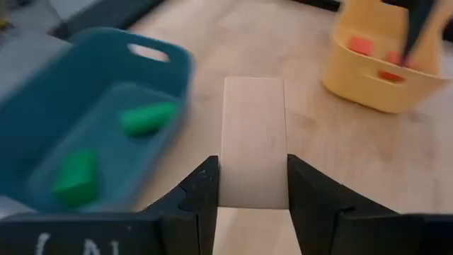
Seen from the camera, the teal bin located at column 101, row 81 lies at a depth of 11.4 in.
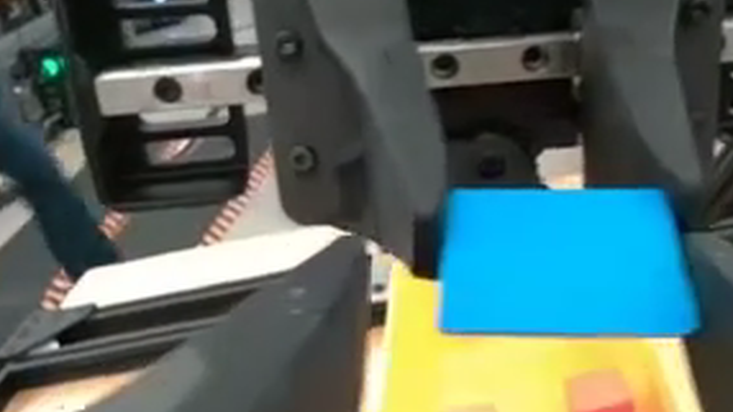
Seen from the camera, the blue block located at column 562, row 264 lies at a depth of 3.9 in.
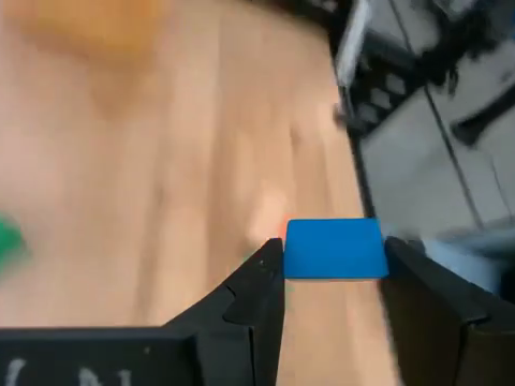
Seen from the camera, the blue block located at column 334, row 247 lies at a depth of 3.9 in.
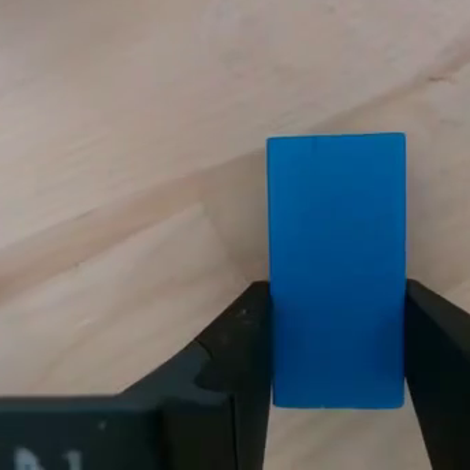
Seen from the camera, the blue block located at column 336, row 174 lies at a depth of 3.3 in.
